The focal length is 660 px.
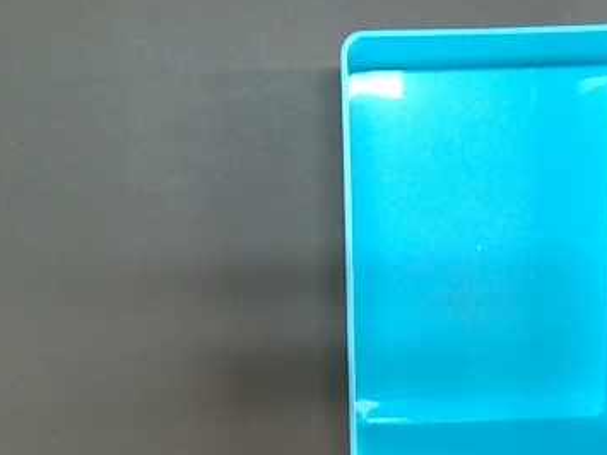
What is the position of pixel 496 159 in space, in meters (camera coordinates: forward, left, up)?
(0.543, -0.157, 0.055)

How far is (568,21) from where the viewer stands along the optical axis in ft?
1.754

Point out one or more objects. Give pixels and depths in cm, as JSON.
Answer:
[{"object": "blue box", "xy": [520, 257], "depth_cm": 55.0}]

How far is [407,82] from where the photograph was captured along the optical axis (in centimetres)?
53.6

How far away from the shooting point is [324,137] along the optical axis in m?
0.540

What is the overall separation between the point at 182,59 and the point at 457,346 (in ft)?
1.071

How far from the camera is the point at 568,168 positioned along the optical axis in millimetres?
544

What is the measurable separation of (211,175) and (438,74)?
199 mm

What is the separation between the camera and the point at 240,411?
0.558 meters

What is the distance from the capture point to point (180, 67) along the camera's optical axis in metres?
0.534

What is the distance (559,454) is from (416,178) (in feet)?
0.796

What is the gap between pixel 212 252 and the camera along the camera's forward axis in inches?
21.52

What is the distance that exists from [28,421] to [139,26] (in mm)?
343

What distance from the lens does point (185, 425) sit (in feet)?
1.833

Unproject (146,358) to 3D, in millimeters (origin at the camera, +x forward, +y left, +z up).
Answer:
(553, 133, -111)
